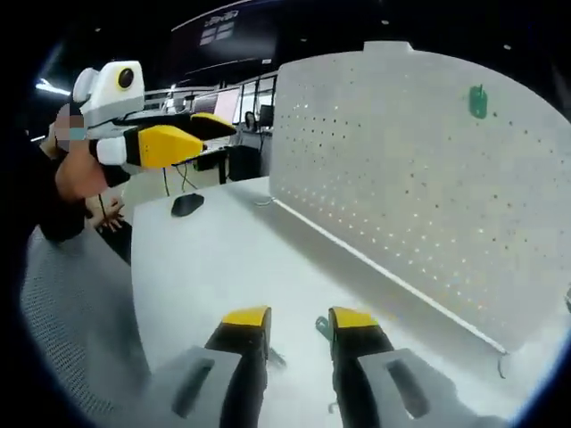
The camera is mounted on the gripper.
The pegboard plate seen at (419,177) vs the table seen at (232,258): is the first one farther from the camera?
no
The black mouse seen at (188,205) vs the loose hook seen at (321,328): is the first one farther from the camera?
yes
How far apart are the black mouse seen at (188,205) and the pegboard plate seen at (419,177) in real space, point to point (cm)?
47.3 centimeters
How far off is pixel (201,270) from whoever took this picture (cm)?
26.4 centimeters
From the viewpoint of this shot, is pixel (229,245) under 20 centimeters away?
no
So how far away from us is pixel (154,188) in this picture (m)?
2.188 meters
